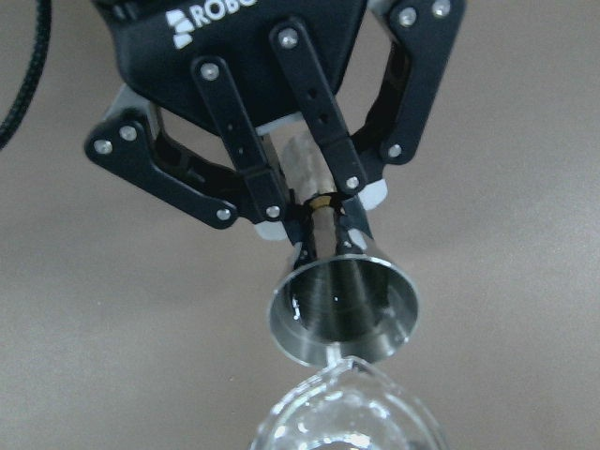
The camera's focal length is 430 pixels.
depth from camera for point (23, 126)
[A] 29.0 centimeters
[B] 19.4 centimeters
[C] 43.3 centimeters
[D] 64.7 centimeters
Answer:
[A] 29.0 centimeters
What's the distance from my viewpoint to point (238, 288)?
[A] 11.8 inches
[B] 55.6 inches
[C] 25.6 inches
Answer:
[A] 11.8 inches
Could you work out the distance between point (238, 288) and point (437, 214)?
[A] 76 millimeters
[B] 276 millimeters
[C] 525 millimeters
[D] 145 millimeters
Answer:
[D] 145 millimeters
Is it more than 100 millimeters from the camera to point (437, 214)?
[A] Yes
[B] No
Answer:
[A] Yes
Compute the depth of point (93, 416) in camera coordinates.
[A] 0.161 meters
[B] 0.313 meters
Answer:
[B] 0.313 meters
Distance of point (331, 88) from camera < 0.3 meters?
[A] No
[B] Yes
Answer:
[B] Yes
